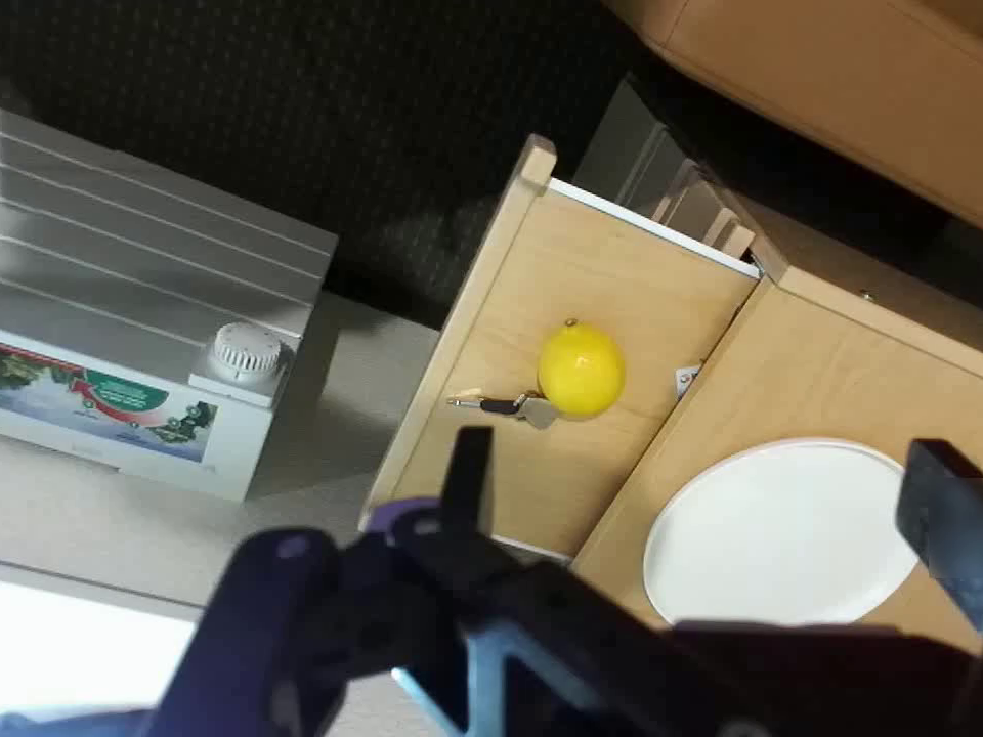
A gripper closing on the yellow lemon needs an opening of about seven centimetres.
